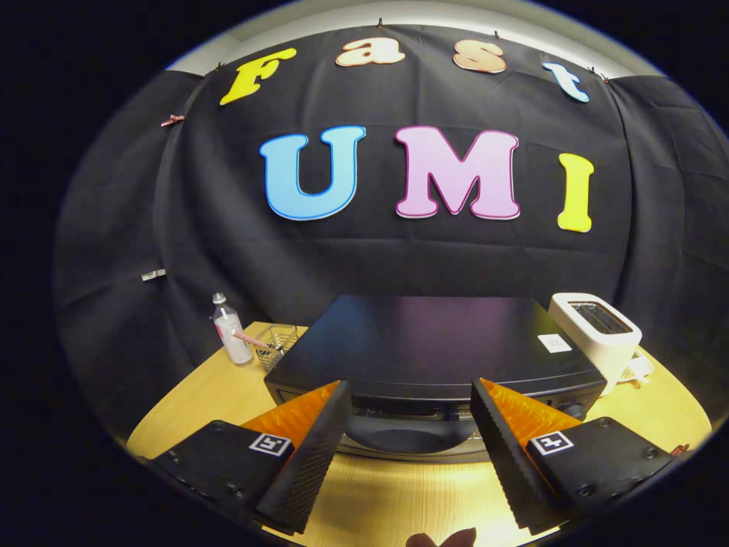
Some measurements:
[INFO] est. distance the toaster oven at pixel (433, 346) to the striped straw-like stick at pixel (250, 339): 0.340 metres
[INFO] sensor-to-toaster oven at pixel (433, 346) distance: 0.232 metres
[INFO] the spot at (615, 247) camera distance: 0.556 metres
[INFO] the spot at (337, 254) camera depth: 0.692 metres
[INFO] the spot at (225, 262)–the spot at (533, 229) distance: 0.953 metres
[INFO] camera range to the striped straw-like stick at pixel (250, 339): 0.413 metres
